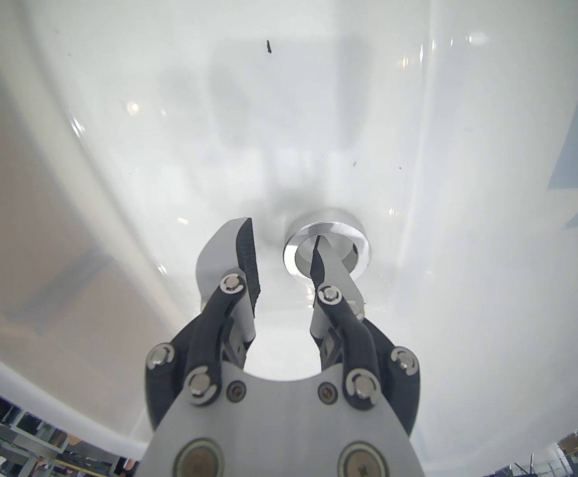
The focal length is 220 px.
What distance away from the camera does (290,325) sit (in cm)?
18.7

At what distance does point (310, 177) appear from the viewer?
0.12 meters

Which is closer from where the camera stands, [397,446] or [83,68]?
[397,446]

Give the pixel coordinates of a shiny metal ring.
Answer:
(291, 255)

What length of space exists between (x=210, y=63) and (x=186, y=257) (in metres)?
0.12

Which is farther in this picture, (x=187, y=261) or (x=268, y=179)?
(x=187, y=261)

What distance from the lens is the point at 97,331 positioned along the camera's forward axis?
0.14m

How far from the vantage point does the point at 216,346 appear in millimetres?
67

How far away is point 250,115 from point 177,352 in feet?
0.34

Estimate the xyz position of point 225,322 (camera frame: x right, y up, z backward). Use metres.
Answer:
(-0.020, -0.028, -0.074)

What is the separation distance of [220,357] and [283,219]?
84mm

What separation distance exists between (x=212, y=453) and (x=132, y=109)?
0.458 ft

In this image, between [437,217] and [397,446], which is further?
[437,217]

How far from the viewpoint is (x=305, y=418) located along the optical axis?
5.2 cm

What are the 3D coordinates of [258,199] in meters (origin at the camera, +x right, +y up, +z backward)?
(-0.014, 0.024, -0.125)

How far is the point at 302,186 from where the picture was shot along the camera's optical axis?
0.12m

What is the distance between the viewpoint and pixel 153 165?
11.8cm

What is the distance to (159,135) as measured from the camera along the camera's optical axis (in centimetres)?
10.8
